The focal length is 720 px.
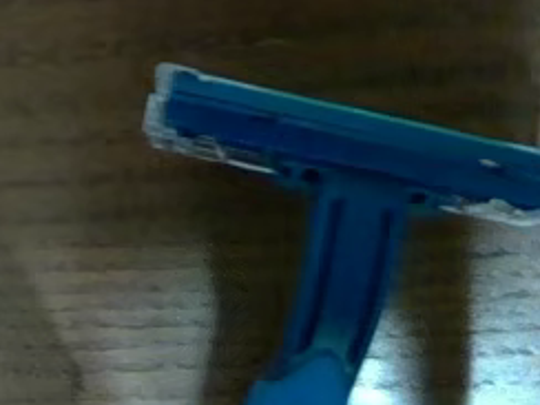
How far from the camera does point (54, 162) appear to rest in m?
0.082

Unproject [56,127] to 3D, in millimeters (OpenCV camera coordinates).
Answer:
(-24, -8, 80)

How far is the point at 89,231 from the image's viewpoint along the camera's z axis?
0.086 meters

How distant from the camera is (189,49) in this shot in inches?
3.01

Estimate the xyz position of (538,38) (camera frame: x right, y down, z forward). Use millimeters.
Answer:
(28, -17, 76)

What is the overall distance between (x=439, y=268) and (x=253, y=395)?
2.7 cm

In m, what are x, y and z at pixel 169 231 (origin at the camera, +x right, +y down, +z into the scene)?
(-0.012, 0.003, 0.086)

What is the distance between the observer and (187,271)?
0.292 feet

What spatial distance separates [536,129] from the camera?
0.081 meters

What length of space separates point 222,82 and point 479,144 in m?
0.028

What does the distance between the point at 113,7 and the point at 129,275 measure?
33 millimetres

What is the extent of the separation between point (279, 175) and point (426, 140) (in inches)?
0.64

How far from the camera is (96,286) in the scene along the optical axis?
9.0 cm

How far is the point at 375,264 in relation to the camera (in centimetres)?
8.0

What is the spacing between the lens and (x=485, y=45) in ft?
0.251

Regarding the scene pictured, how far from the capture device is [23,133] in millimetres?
81

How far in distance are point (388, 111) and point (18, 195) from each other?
44 mm

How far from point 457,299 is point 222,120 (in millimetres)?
39
